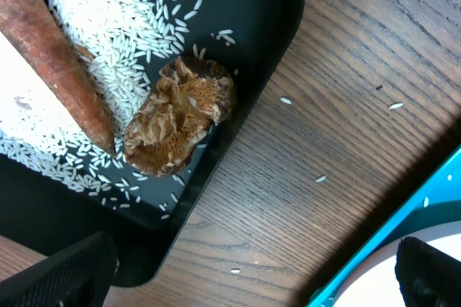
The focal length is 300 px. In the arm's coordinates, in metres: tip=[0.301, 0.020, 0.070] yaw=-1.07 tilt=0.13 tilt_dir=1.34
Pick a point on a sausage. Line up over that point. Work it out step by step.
Sausage: pixel (9, 2)
Where the gripper would land: (268, 154)
Gap right in the image ≈ -0.113 m
Gap up in the image ≈ 0.077 m
Image right, in the arm's axes = (cos(yaw), sin(yaw)) = (cos(-1.07), sin(-1.07)) = (0.480, -0.877)
Image up, in the arm's axes = (-sin(yaw), cos(yaw)) = (0.877, 0.480)
Move = gap right × image right + gap up × image up = -0.113 × (0.480, -0.877) + 0.077 × (0.877, 0.480) = (0.013, 0.136) m
Target = tip + move = (0.301, 0.020) + (0.013, 0.136) = (0.314, 0.156) m
Length of the move = √(0.013² + 0.136²) = 0.137 m
Lined up already (within 0.02 m)? 0.137 ≥ 0.02, so no
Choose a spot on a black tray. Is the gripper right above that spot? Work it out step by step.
Black tray: pixel (24, 206)
Where the gripper would land: (268, 154)
Gap right in the image ≈ -0.143 m
Gap up in the image ≈ -0.031 m
Image right, in the arm's axes = (cos(yaw), sin(yaw)) = (cos(-1.07), sin(-1.07)) = (0.480, -0.877)
Image up, in the arm's axes = (-sin(yaw), cos(yaw)) = (0.877, 0.480)
Move = gap right × image right + gap up × image up = -0.143 × (0.480, -0.877) + (-0.031) × (0.877, 0.480) = (-0.096, 0.111) m
Target = tip + move = (0.301, 0.020) + (-0.096, 0.111) = (0.205, 0.131) m
Length of the move = √((-0.096)² + 0.111²) = 0.147 m
Lined up (within 0.02 m)? 0.147 ≥ 0.02, so no
